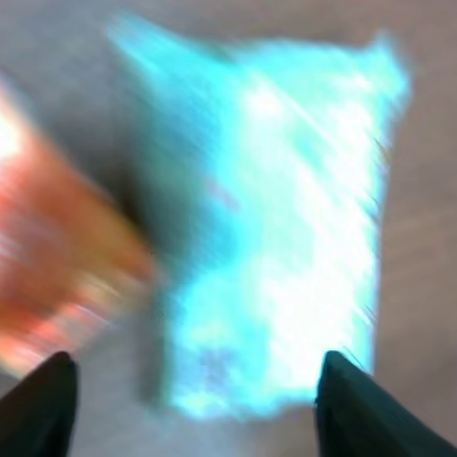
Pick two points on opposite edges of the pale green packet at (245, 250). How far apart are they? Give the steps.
True size ≈ 12.5 cm
Endpoints: (232, 414), (262, 41)
Size in pixels = √((262 − 232)² + (414 − 41)²) = 374 px
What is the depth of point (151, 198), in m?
0.133
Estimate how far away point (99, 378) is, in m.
0.146
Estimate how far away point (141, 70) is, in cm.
13.1
